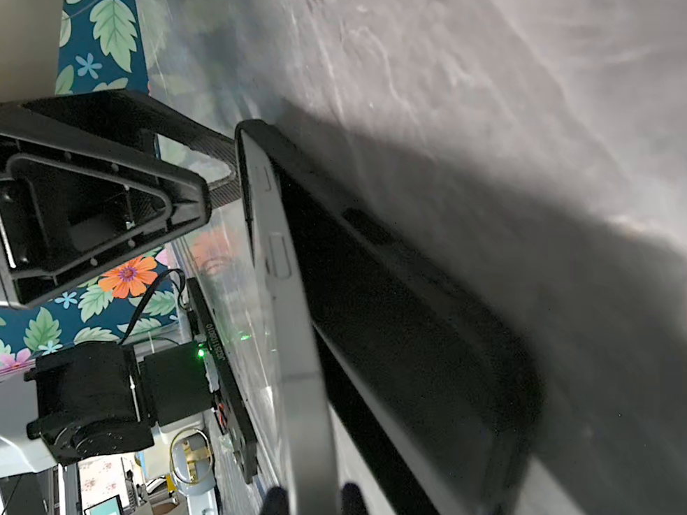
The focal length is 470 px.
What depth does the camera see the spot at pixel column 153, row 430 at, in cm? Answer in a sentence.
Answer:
It's 40.9 centimeters away.
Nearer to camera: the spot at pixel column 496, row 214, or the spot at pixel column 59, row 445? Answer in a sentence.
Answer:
The spot at pixel column 496, row 214 is nearer the lens.
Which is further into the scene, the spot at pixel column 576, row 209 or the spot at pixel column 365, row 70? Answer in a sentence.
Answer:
The spot at pixel column 365, row 70, it's more distant.
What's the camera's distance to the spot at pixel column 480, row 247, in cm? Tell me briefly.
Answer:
Close to 9.3 centimeters.
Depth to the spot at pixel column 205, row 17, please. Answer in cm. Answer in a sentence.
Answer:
It's about 23.2 centimeters away.
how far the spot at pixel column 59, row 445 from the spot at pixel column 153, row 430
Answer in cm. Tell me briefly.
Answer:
Around 7.6 centimeters, point to point.
